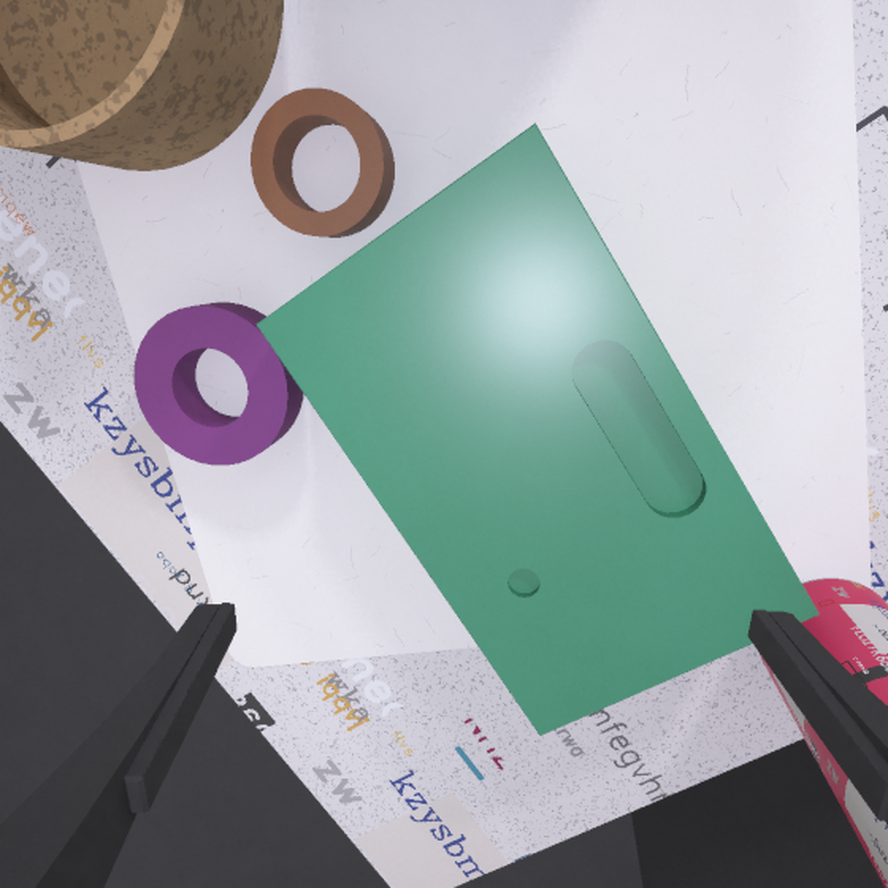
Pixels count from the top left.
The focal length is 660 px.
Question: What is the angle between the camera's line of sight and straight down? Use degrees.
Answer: About 18°.

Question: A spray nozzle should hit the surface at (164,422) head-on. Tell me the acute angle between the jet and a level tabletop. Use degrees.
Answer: About 90°.

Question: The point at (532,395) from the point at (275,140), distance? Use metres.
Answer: About 0.129 m.

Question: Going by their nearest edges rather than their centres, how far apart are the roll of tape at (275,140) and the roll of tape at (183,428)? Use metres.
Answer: About 0.039 m.

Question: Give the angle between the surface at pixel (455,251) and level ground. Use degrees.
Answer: About 0°.

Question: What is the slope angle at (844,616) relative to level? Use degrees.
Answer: About 90°.

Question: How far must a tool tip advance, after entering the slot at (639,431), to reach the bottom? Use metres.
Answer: About 0.005 m.

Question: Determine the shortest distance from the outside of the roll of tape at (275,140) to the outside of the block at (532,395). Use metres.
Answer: About 0.013 m.

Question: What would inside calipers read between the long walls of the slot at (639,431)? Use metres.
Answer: About 0.020 m.

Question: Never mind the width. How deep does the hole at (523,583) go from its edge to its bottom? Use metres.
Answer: About 0.003 m.

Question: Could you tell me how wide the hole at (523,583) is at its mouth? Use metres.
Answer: About 0.011 m.

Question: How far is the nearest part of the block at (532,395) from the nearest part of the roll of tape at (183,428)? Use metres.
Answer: About 0.013 m.

